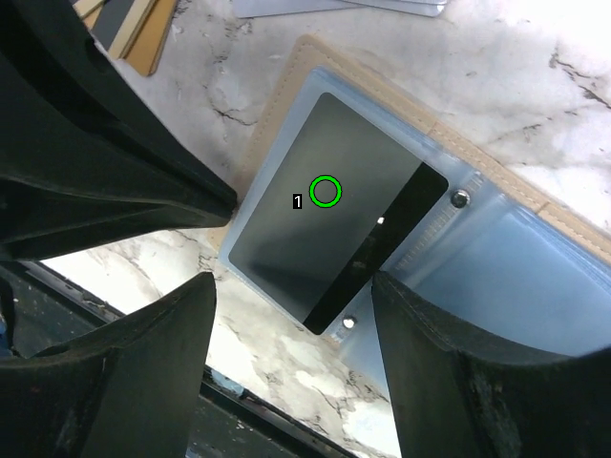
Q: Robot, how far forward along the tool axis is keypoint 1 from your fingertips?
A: Keypoint 1: 2.3cm.
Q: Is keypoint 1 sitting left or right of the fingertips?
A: I'm going with right.
